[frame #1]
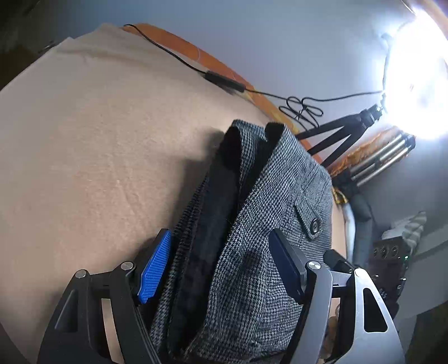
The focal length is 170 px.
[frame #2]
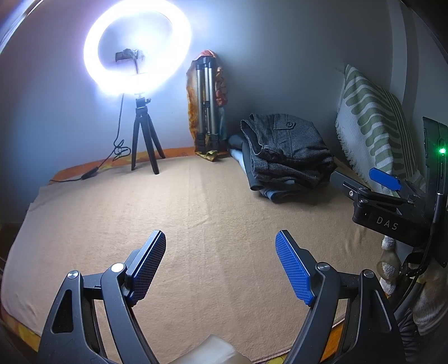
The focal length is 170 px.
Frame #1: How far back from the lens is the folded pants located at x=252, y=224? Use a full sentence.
The folded pants located at x=252, y=224 have a depth from the camera of 11 centimetres.
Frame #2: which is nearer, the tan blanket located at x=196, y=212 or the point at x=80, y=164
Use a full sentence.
Of the tan blanket located at x=196, y=212 and the point at x=80, y=164, the lower depth value goes to the tan blanket located at x=196, y=212.
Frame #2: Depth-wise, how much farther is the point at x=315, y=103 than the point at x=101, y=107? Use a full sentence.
Along the optical axis, the point at x=315, y=103 lies beyond the point at x=101, y=107 by 14 centimetres.
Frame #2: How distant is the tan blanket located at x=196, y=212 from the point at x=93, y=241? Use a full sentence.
The 3D distance between the point at x=93, y=241 and the tan blanket located at x=196, y=212 comes to 22 centimetres.
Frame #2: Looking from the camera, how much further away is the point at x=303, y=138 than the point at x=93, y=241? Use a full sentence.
Taking the point at x=93, y=241 as the reference, the point at x=303, y=138 is farther away by 13 centimetres.
